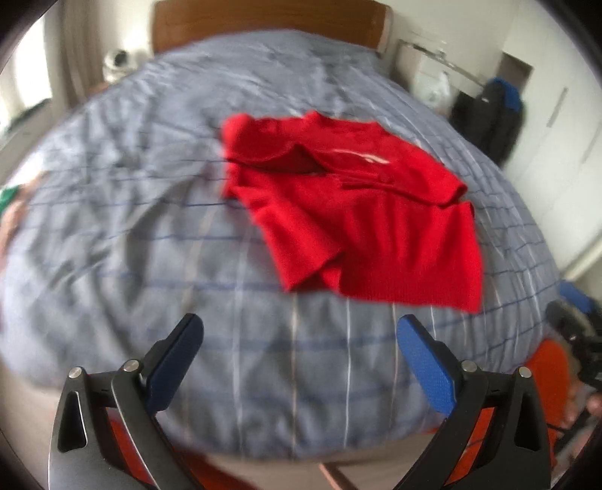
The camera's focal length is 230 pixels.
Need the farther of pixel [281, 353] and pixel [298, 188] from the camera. Pixel [298, 188].
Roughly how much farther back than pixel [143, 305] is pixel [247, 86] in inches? Approx. 13.5 in.
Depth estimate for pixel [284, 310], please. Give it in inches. Approx. 7.9 in.
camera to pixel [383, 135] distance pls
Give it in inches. Approx. 16.3 in.
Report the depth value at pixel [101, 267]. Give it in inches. Approx. 7.3 in.
